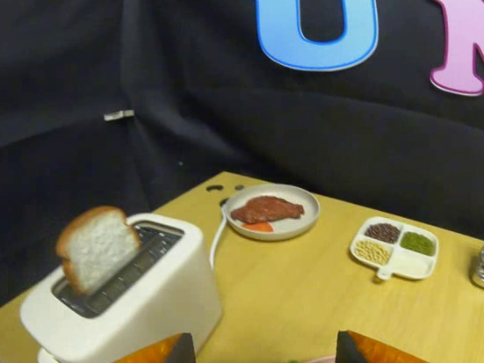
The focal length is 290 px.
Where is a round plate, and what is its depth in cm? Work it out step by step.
Location: (290, 228)
Endpoints: (222, 212), (319, 212)
Apparent span = 319 − 222 = 97 px
Physical span ≈ 21.3 cm
Distance from the camera = focal length × physical span / apparent span = 290 × 21.3 / 97 = 63.7 cm
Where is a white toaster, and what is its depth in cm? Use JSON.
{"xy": [157, 301], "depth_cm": 23.6}
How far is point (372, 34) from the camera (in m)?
0.45
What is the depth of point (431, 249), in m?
0.49
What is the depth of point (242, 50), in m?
0.62
